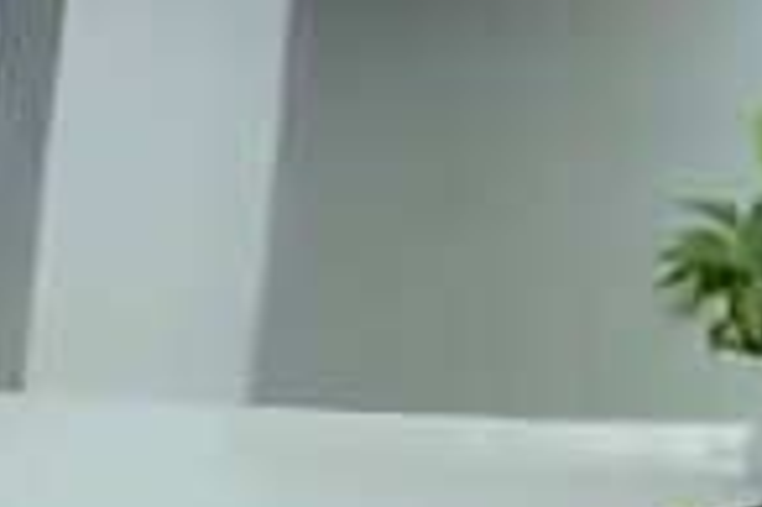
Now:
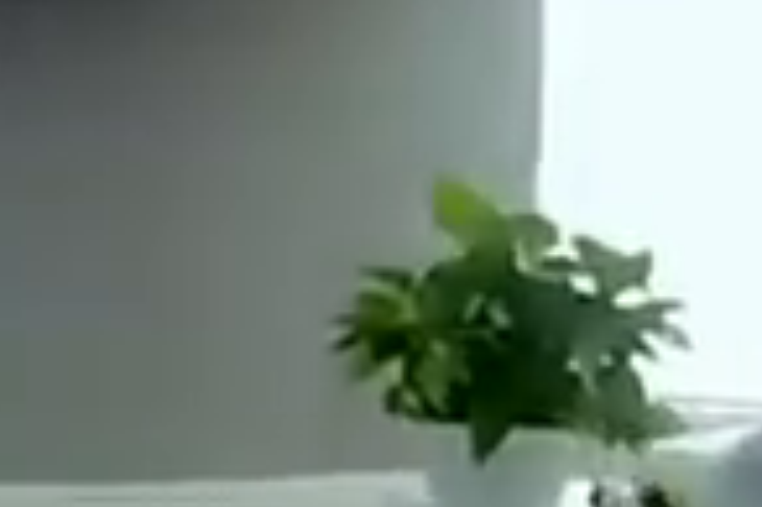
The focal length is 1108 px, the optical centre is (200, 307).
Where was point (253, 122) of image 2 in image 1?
[592, 76]
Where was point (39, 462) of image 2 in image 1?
[377, 411]
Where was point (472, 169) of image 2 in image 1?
out of view
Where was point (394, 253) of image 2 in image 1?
[719, 189]
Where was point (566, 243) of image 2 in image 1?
out of view
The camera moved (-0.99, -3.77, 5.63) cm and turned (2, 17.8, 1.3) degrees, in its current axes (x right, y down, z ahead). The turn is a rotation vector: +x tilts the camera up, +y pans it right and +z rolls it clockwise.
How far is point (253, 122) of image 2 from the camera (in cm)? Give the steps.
In image 1: (592, 76)
Lens distortion: too large to triangulate
Depth ≈ 313.1 cm
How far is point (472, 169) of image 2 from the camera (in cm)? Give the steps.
In image 1: out of view, so can't triangulate
Depth ≈ 265.1 cm
